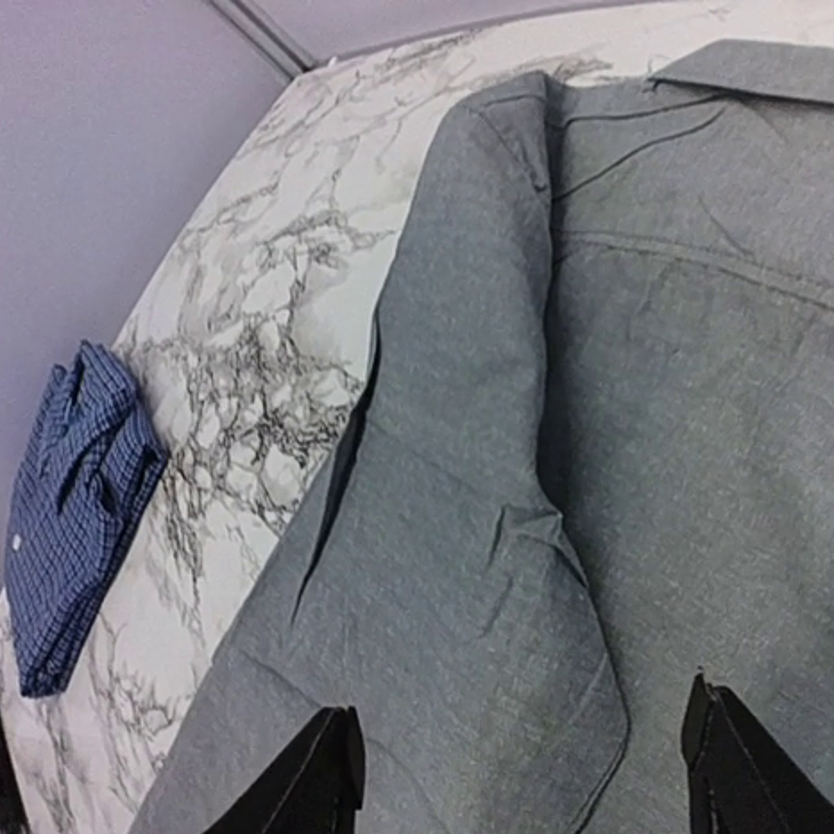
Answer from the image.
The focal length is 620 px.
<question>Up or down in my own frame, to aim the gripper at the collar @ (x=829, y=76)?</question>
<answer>Up.</answer>
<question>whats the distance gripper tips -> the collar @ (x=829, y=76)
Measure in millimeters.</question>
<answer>246 millimeters.</answer>
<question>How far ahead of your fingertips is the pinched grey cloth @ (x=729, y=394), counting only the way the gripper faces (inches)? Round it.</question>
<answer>4 inches.</answer>
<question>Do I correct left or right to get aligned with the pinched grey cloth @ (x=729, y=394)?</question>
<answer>Right.</answer>
